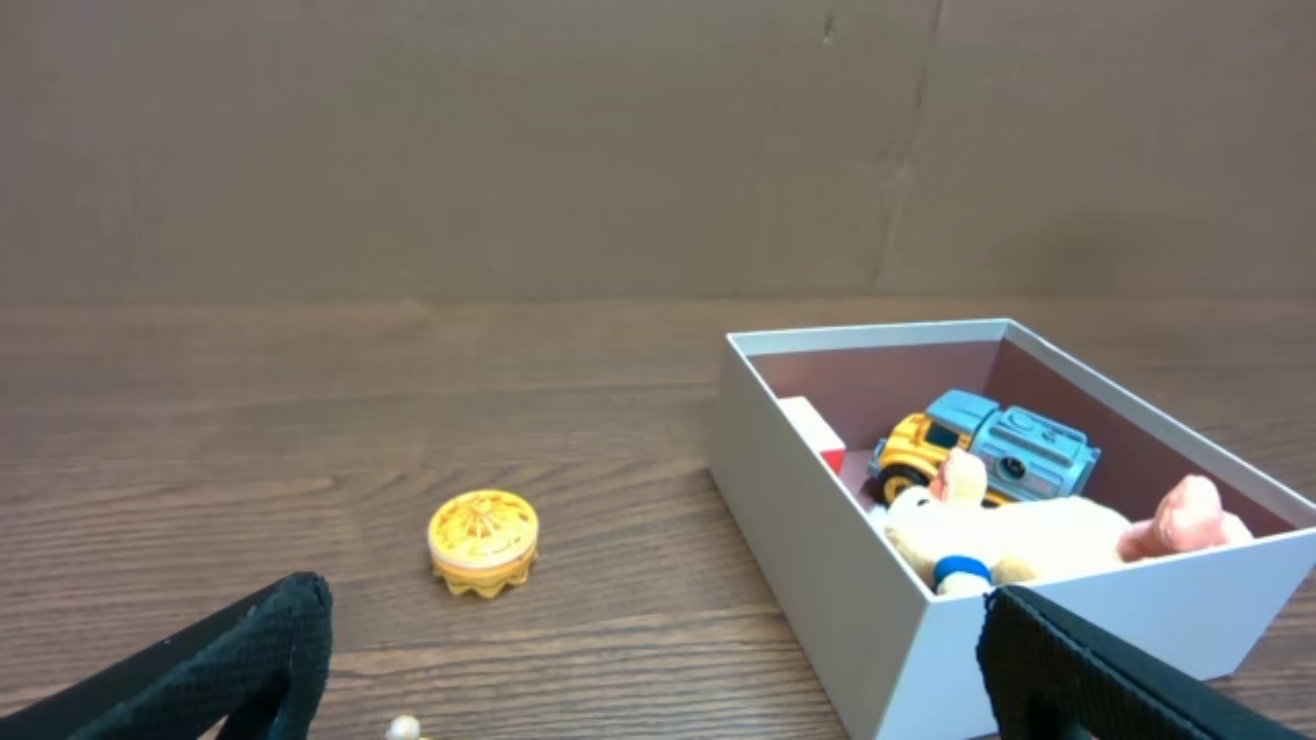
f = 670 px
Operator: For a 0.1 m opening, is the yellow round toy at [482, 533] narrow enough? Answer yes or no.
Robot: yes
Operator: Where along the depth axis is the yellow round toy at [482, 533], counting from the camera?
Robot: I'd say 31.5 cm.
